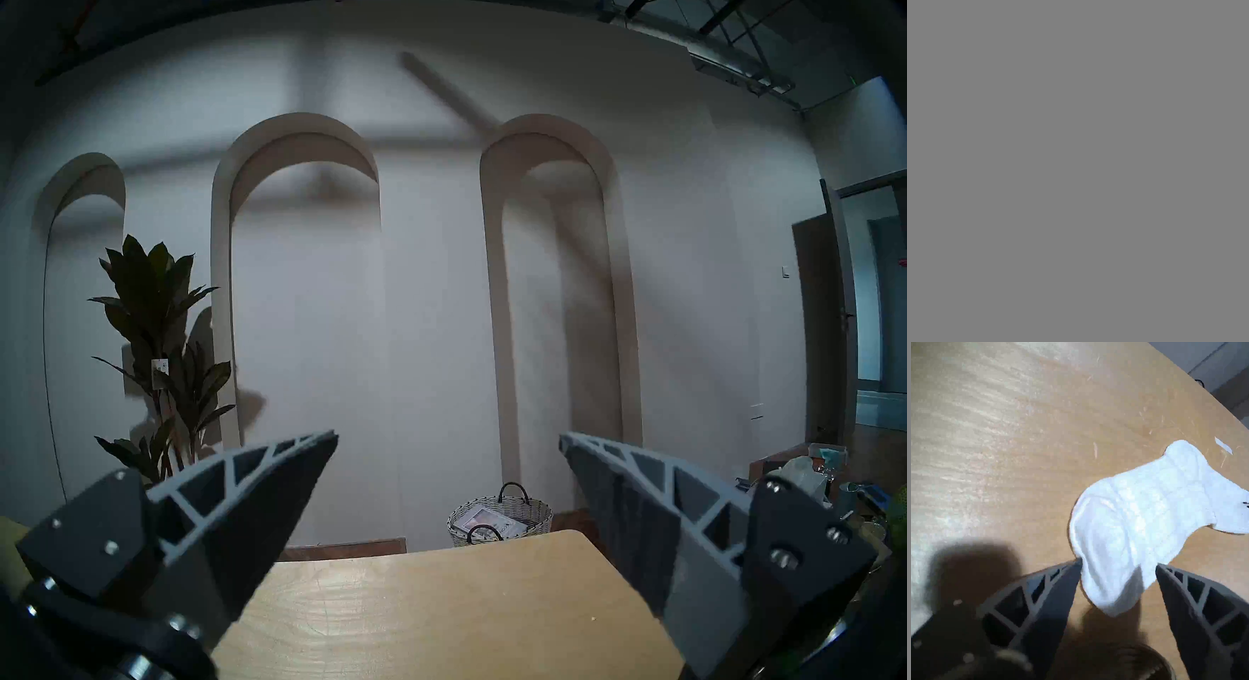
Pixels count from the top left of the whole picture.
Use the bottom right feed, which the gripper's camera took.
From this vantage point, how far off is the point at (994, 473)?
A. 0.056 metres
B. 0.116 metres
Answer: B
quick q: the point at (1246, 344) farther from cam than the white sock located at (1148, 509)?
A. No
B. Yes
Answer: B
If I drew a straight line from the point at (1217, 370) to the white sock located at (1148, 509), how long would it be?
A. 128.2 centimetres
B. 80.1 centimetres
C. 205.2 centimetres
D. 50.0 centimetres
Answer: C
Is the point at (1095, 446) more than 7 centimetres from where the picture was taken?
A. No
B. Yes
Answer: B
